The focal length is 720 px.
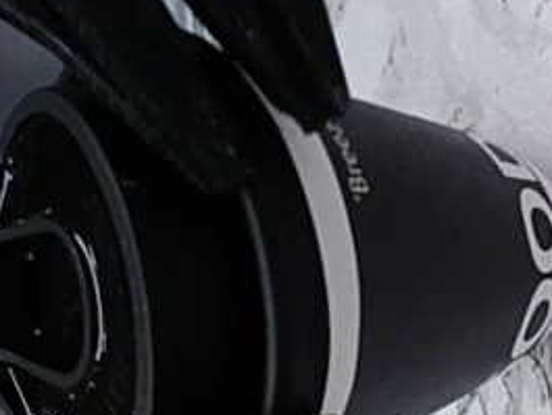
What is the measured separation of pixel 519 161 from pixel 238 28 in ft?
0.355

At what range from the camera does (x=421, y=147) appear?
13.2 centimetres

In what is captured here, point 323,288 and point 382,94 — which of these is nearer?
point 323,288

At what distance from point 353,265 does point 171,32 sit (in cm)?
4.4

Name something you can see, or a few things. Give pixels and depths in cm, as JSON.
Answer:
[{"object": "cup", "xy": [446, 261], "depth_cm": 12.1}, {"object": "lid", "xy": [61, 305], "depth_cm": 11.7}]

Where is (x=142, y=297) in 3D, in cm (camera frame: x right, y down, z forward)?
(-1.7, 1.1, 9.0)

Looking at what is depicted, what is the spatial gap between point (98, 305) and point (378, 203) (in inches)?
1.77

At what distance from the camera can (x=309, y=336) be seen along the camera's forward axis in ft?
0.315

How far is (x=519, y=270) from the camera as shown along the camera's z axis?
5.52 inches

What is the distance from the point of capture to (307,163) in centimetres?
10.1

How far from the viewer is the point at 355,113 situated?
124 mm

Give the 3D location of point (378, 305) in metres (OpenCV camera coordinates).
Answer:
(0.015, 0.015, 0.107)

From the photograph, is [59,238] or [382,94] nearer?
[59,238]

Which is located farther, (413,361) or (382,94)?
(382,94)

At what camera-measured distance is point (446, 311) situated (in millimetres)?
121

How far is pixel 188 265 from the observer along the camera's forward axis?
9.2 centimetres

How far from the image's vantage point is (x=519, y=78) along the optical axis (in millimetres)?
184
